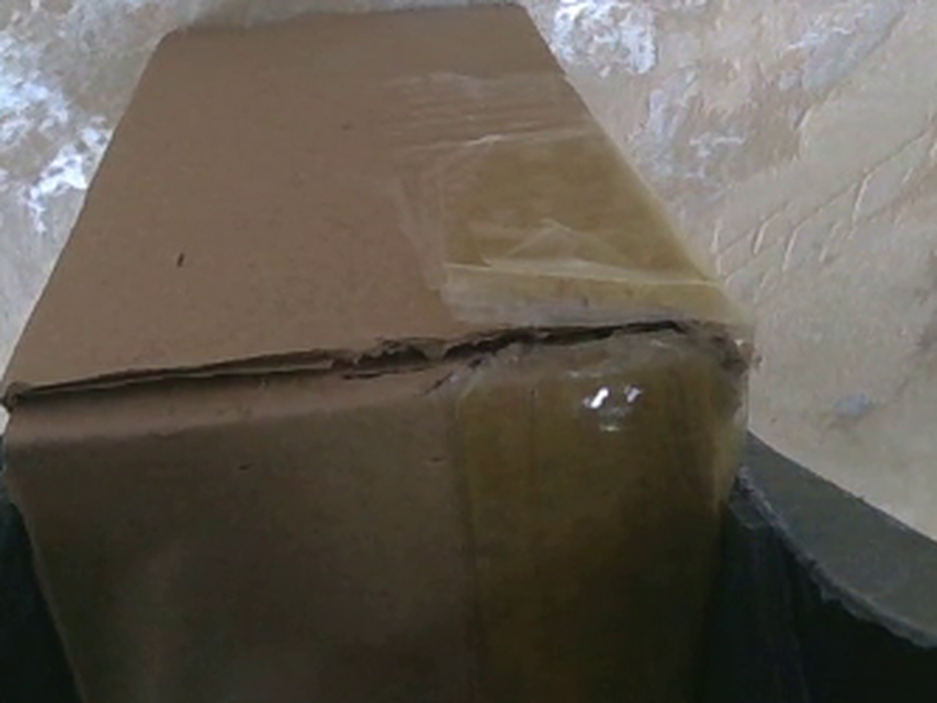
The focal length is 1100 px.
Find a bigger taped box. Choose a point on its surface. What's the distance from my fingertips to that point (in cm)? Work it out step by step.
Where the fingertips would meet: at (404, 372), depth: about 14.8 cm
Bigger taped box: at (375, 392), depth: about 8.6 cm
Ahead = object depth - fingertip depth = 8.6 - 14.8 = -6.2 cm
Right of the fingertips: about 0.1 cm
Down from the fingertips: about -0.9 cm
Total distance = sqrt(ahead^2 + right^2 + down^2) = sqrt((-6.2)^2 + 0.1^2 + (-0.9)^2) = 6.3 cm
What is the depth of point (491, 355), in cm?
8.8
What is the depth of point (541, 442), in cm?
8.8
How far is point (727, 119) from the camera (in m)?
0.200
